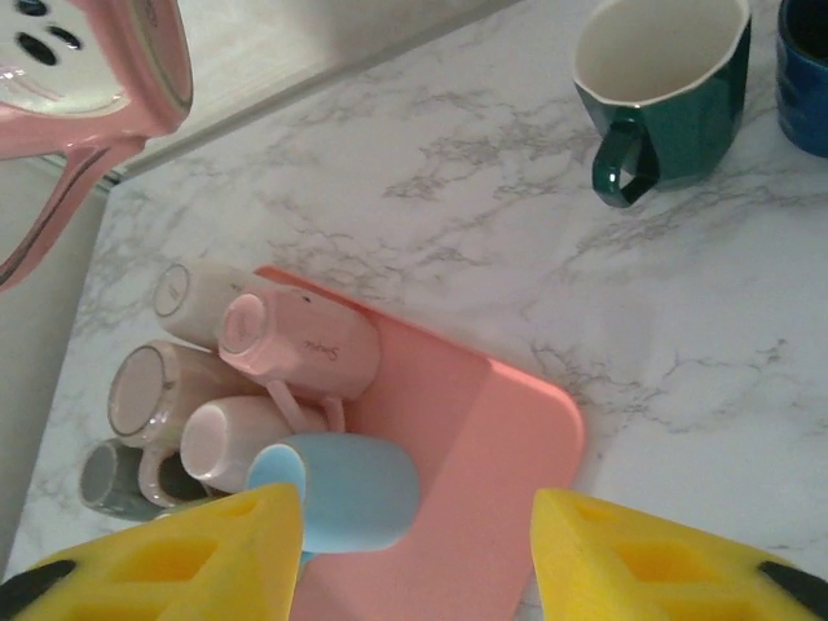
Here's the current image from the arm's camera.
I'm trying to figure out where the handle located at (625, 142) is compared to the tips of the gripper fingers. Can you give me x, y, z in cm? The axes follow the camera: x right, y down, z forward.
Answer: (11.1, -12.6, 17.3)
